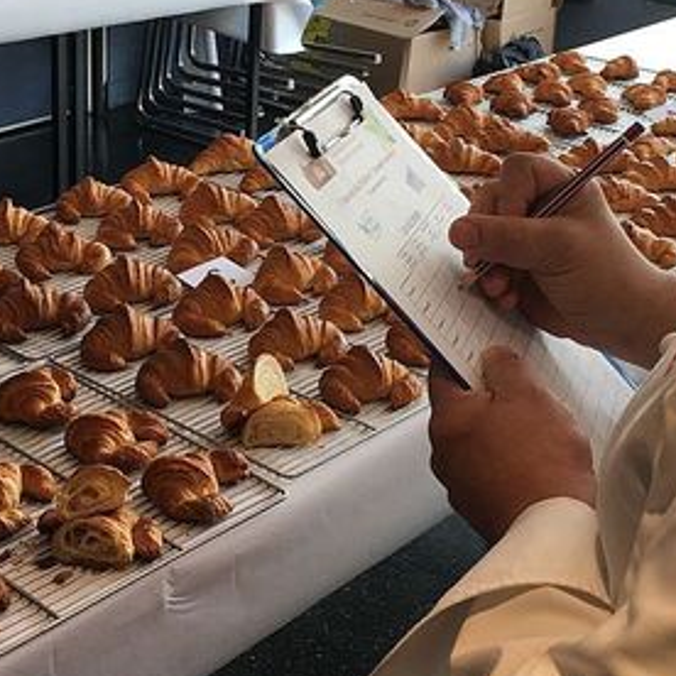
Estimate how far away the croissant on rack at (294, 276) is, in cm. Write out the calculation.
Opposite edges: (253, 276), (338, 276)
Actual size ≈ 10.1 cm
Size in the image = 338 − 253 = 85 px
Focal length ≈ 1450 px
Depth = focal length × actual size / size in the image = 1450 × 10.1 / 85 = 172.3 cm
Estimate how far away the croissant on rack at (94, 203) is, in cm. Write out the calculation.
Opposite edges: (63, 221), (116, 185)
Actual size ≈ 8.5 cm
Size in the image = √((116 − 63)² + (221 − 185)²) = 64 px
Depth = focal length × actual size / size in the image = 1450 × 8.5 / 64 = 192.6 cm
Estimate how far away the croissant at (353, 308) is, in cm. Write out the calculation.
Opposite edges: (325, 320), (368, 283)
Actual size ≈ 6.6 cm
Size in the image = √((368 − 325)² + (320 − 283)²) = 57 px
Depth = focal length × actual size / size in the image = 1450 × 6.6 / 57 = 167.9 cm
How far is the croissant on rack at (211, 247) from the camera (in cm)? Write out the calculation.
Opposite edges: (165, 256), (260, 247)
Actual size ≈ 11.9 cm
Size in the image = √((260 − 165)² + (256 − 247)²) = 95 px
Depth = focal length × actual size / size in the image = 1450 × 11.9 / 95 = 181.6 cm
